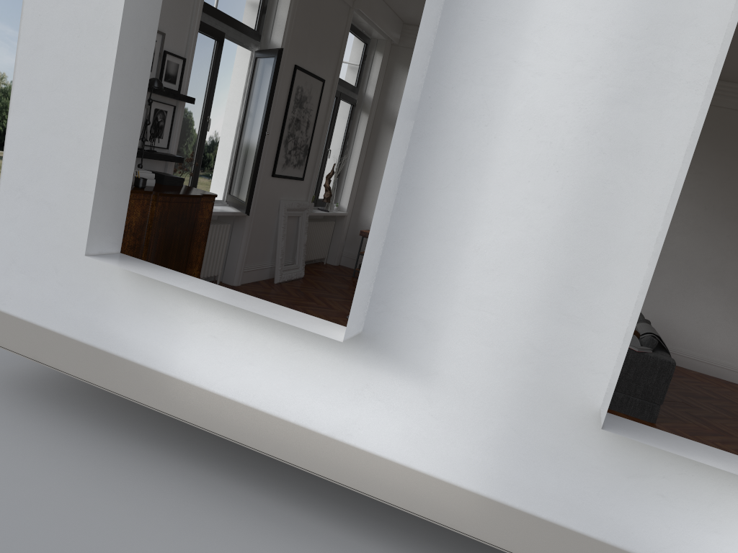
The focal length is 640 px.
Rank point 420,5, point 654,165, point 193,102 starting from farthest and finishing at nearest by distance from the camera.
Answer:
point 420,5, point 193,102, point 654,165

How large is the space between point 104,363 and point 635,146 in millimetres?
3328

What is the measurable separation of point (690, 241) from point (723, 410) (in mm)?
2770

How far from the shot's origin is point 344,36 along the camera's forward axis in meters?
8.44

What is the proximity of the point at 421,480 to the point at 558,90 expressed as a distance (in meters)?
2.13

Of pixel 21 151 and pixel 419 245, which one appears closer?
pixel 419 245

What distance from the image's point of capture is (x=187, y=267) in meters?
5.29

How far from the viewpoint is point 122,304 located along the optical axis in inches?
157

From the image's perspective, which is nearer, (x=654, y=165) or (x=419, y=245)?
(x=654, y=165)

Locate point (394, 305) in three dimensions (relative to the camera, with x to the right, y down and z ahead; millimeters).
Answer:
(137, 82, 3424)

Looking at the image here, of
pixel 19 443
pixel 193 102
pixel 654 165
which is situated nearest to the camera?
pixel 654 165

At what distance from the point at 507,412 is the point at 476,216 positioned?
1020 millimetres

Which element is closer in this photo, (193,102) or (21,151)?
(21,151)

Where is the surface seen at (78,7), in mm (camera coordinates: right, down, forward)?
(-1748, -1706, 3850)

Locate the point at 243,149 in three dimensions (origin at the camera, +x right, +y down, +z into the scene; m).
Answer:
(-1.40, -1.57, 7.09)

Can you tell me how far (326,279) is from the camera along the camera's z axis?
931 cm

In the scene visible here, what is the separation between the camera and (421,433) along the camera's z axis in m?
3.46

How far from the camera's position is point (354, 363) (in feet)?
11.6

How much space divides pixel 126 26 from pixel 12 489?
261 centimetres

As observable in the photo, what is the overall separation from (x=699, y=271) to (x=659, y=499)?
701 cm

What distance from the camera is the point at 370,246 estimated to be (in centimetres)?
319

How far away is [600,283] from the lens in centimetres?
308

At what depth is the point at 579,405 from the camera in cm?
318
